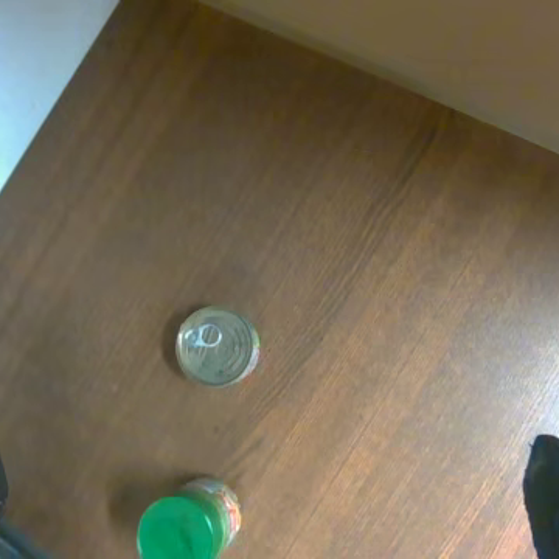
Which way must you shift to be aligned with the green-lidded jar located at 191,520: left or right?
=> left
Up or down in my own frame, to aim at the green-lidded jar located at 191,520?
=> down
How much does the wrist need to advance for the fingertips to be even with the green-lidded jar located at 191,520? (in cm) No need to be exact. Number only.
=> 21
